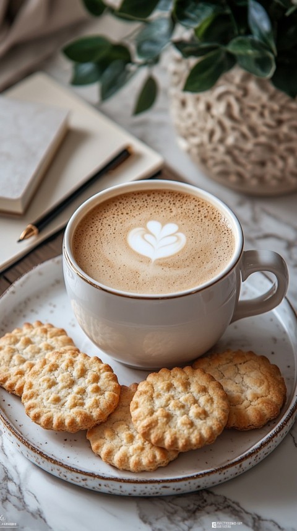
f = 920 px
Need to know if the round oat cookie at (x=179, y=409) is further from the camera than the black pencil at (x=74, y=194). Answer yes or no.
no
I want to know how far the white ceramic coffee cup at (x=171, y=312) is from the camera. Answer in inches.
19.6 in
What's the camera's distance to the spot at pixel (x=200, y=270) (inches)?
20.5 in
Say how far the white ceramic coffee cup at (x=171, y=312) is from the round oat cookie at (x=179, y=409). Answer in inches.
2.0 in
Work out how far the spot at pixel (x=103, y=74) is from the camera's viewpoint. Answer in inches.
26.9 in
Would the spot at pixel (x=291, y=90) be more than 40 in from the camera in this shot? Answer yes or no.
no
